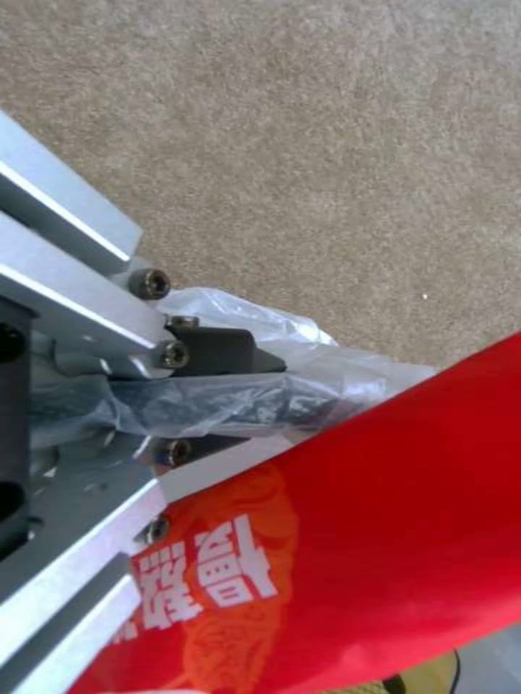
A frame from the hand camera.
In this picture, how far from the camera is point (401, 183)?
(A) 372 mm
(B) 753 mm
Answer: A
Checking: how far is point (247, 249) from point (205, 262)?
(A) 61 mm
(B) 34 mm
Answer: B
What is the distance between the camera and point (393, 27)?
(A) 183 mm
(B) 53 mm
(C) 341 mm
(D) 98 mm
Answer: C
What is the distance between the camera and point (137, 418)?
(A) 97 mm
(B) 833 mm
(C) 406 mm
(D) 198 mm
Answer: A
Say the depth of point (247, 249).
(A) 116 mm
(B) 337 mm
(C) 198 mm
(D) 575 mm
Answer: B
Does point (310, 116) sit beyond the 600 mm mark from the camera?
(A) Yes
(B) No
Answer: B
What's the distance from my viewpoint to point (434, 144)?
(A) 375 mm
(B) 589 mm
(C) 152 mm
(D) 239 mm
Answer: A
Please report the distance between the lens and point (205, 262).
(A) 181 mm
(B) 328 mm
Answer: B
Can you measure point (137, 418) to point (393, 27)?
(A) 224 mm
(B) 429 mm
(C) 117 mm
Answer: B
